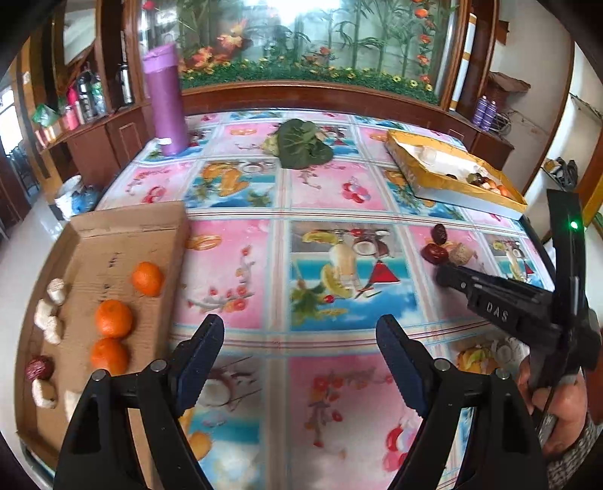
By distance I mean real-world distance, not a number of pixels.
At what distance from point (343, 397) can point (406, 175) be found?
328 mm

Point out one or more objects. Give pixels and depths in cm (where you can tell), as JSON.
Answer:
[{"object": "red date", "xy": [38, 368]}, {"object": "dates", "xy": [435, 253], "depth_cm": 22.7}, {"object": "cardboard tray", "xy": [113, 241], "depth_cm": 22.0}]

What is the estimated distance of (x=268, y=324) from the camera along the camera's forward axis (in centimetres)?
18.4

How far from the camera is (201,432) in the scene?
0.397ft

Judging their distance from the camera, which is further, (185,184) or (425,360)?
(185,184)

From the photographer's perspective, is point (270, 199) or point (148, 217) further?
point (270, 199)

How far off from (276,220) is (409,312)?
17.1 centimetres

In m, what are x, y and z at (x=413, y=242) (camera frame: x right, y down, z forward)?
(0.134, -0.014, 0.251)

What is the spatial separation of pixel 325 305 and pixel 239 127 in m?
0.414

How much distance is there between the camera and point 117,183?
296mm

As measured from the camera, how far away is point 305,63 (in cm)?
91.3

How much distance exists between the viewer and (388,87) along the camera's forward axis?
983 mm

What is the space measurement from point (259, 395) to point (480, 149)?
5.367 ft

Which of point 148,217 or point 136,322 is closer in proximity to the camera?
point 136,322

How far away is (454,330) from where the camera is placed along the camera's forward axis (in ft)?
0.601

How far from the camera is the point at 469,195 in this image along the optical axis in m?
0.287

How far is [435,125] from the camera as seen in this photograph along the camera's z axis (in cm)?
109.0

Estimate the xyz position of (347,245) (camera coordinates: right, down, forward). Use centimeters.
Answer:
(5.0, -0.8, 24.2)
